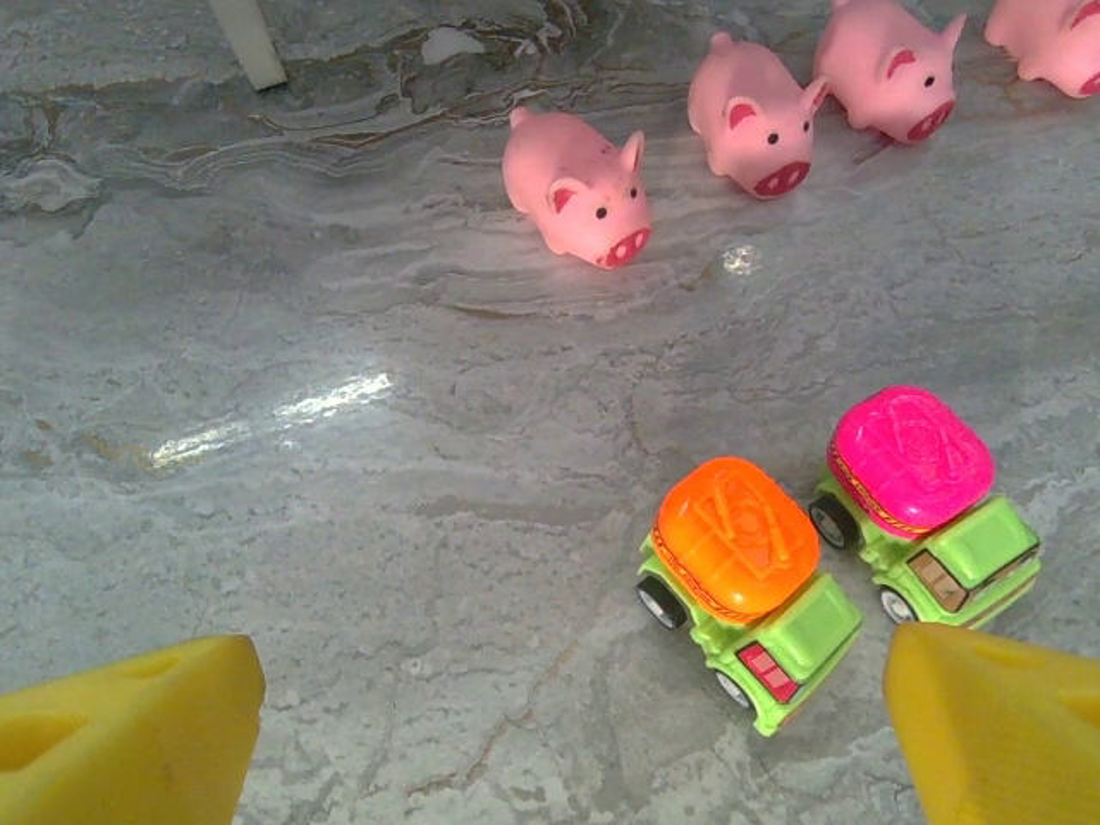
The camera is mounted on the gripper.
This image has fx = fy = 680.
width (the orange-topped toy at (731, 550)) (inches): 1.7
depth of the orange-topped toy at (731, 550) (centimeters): 12.4
